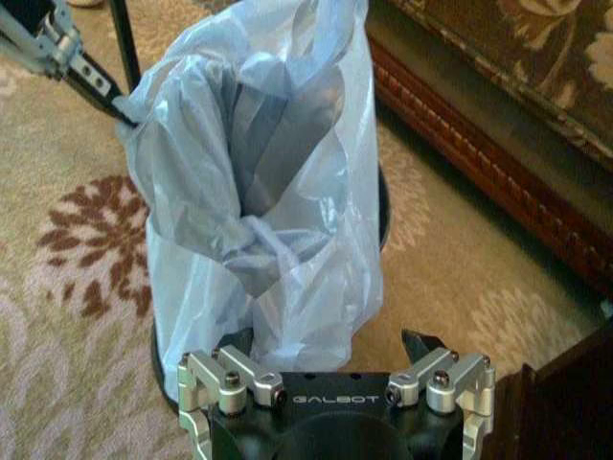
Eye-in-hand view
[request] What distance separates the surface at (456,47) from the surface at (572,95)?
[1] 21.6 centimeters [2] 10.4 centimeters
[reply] 1
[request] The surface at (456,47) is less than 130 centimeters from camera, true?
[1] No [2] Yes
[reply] 2
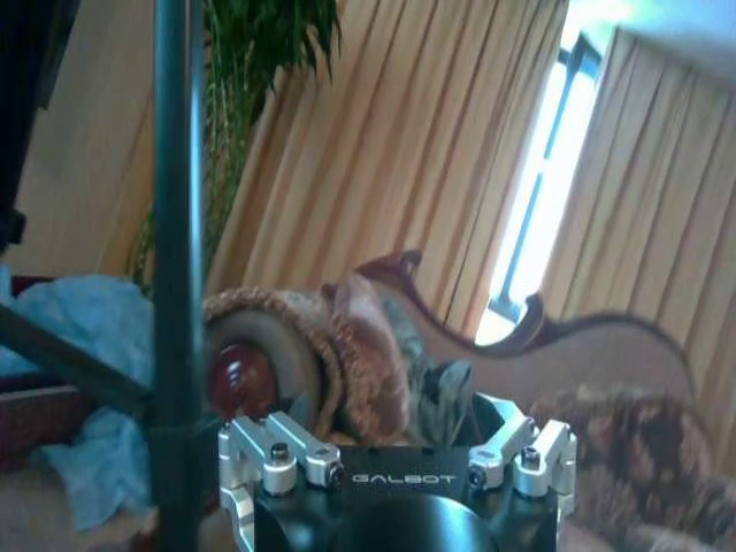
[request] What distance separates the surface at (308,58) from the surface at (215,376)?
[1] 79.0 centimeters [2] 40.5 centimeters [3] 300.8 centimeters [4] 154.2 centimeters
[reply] 4
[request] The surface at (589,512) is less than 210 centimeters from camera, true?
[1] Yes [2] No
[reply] 1
